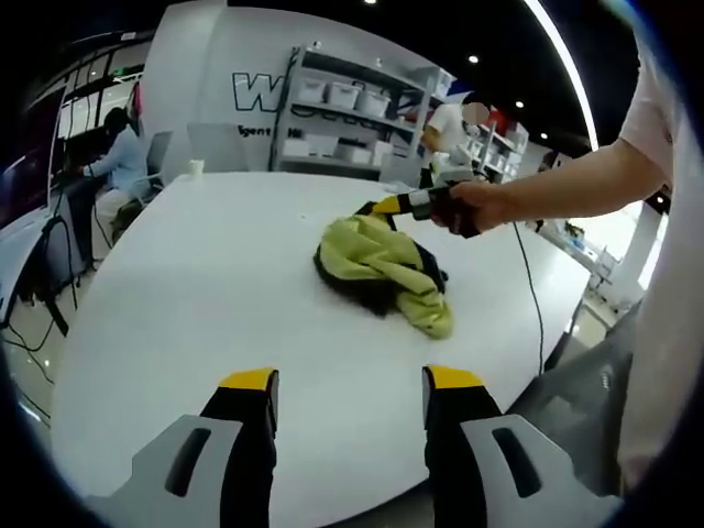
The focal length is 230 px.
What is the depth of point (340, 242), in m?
0.359
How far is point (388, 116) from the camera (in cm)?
269.4
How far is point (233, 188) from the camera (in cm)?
71.6
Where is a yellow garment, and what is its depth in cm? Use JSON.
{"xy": [360, 248], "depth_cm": 34.4}
